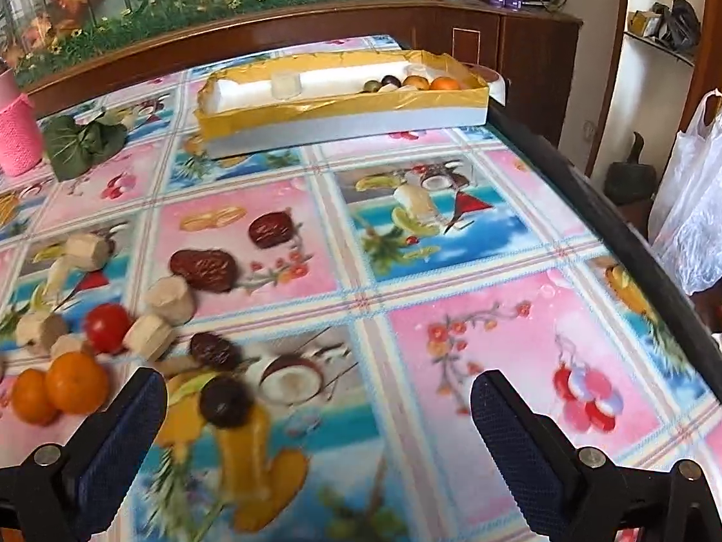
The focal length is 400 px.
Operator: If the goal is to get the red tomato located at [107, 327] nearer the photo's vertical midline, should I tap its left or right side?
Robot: Left
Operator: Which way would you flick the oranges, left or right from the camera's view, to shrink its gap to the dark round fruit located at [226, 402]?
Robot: Right
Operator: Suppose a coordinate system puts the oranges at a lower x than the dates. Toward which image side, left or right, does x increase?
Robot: Right
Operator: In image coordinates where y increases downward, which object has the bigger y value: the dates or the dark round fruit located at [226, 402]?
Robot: The dark round fruit
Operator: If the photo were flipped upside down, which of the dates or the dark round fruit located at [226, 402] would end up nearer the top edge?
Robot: The dark round fruit
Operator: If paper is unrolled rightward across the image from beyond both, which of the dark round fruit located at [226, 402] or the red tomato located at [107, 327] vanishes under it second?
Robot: The dark round fruit
